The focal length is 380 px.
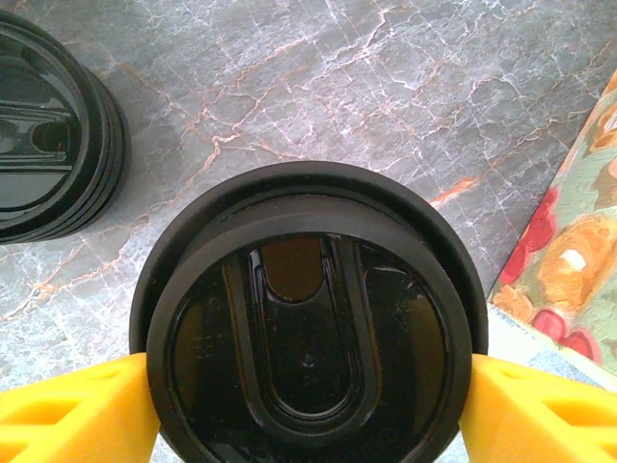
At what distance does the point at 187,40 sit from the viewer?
0.192 meters

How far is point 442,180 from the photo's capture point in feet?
0.649

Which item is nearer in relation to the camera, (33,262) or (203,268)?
(203,268)

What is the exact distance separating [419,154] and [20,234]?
7.20 inches

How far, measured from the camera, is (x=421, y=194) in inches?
7.82

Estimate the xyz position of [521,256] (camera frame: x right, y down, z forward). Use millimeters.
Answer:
(110, 12, 191)

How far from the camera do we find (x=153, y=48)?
193 millimetres

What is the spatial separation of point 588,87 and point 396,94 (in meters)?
0.099

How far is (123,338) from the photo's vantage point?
20.7cm

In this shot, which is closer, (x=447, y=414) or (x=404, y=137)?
(x=447, y=414)

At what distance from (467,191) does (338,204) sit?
0.466ft

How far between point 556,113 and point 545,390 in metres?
0.175

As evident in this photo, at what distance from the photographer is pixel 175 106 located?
0.195 m

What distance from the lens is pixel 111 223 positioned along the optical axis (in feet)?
0.660

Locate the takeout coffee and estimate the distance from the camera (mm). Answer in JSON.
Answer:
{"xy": [308, 328], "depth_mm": 85}

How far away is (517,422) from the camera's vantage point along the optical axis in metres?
0.067

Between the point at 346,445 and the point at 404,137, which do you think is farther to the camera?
the point at 404,137

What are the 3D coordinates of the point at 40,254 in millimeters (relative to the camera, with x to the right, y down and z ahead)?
(-142, 12, 203)
